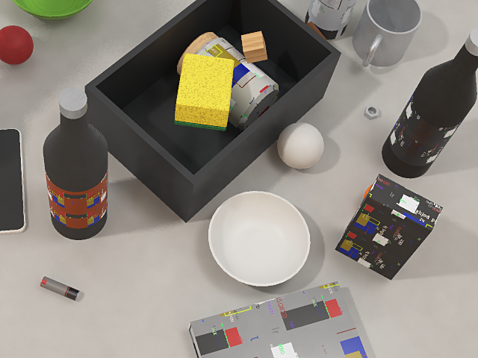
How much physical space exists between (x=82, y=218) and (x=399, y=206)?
0.400 metres

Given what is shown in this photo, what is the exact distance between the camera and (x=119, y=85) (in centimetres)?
123.6

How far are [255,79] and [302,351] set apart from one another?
382 millimetres

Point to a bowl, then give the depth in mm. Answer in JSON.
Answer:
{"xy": [259, 238], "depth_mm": 1238}

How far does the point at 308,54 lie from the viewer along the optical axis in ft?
4.258

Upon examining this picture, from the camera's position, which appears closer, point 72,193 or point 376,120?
point 72,193

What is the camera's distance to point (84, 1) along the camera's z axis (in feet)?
4.468

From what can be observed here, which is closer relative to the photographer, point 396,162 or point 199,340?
point 199,340

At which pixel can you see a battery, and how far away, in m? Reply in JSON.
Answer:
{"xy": [60, 288], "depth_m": 1.157}

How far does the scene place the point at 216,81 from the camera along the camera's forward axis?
1187 mm

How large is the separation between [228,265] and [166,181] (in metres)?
0.140

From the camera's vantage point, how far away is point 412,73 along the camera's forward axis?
1406 millimetres

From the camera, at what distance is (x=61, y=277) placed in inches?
46.40

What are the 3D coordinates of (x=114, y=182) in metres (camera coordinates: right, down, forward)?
(-0.174, 0.005, 1.251)

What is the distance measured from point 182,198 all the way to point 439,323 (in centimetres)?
39.1

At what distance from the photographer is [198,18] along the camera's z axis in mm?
1287

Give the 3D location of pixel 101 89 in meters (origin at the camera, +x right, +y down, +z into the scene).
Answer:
(-0.185, -0.120, 1.198)

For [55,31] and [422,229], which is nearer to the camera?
[422,229]

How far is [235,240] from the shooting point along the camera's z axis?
1.232 metres
